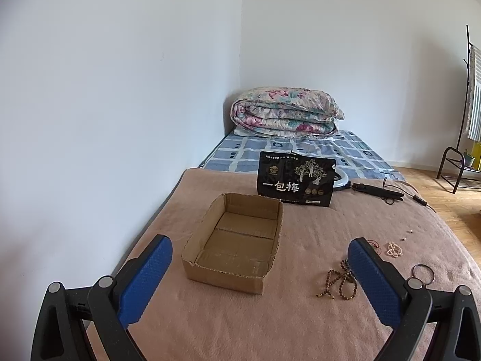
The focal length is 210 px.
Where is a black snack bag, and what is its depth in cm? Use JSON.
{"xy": [287, 176], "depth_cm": 63.3}
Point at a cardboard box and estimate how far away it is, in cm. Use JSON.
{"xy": [231, 249], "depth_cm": 45.4}
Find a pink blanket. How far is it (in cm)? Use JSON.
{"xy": [201, 335], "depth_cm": 26.9}
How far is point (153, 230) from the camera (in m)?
0.490
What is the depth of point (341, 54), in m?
1.483
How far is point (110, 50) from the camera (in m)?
0.295
